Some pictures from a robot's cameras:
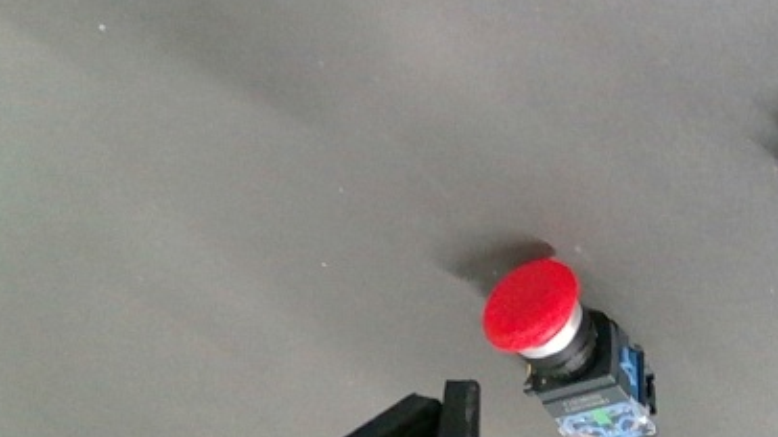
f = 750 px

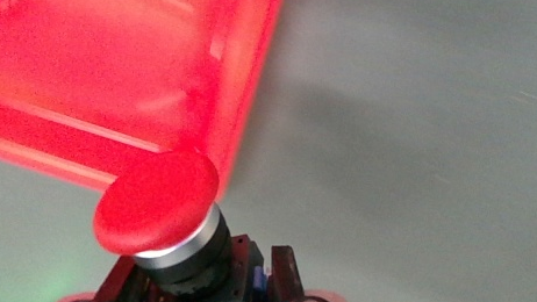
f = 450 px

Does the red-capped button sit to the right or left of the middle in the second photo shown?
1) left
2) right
1) left
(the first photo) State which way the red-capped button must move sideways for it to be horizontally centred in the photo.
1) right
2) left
2) left
